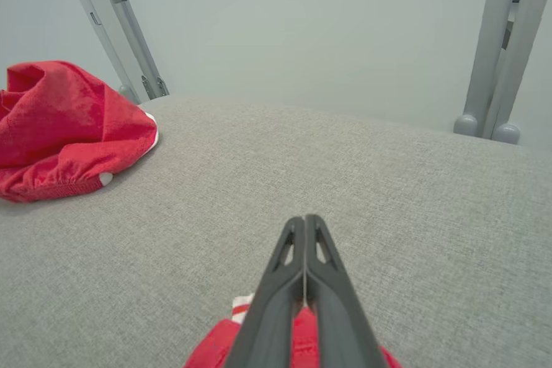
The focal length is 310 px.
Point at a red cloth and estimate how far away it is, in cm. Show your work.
Pixel: (72, 134)
Opposite edges: (10, 200), (100, 80)
Size in the image = √((100 − 10)² + (200 − 80)²) = 150 px
Physical size ≈ 15.6 cm
Depth = focal length × physical size ÷ size in the image = 310 × 15.6 ÷ 150 = 32.2 cm
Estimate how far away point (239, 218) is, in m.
0.246
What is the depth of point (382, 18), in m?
0.563
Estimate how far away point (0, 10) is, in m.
0.726
